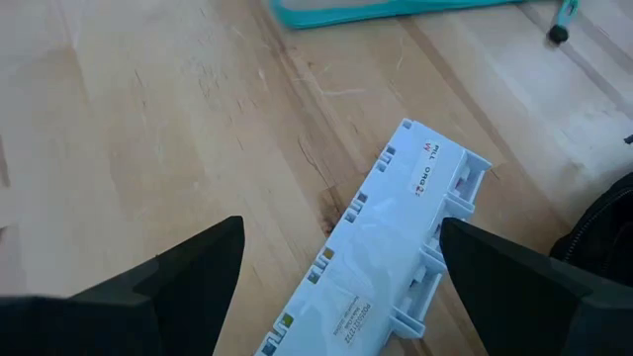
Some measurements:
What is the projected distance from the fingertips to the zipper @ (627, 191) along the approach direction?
5.9 centimetres.

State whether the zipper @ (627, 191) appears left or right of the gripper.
Right.

